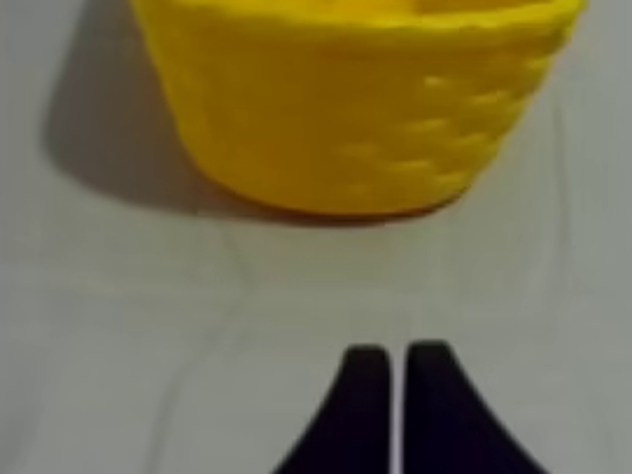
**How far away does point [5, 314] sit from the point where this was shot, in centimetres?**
35.9 centimetres

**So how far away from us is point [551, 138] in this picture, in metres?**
0.480 metres

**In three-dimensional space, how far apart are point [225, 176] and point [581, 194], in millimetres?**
181 millimetres

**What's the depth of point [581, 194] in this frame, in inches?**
17.5 inches

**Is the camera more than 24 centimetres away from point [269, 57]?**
Yes

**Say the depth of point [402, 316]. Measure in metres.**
0.378 metres

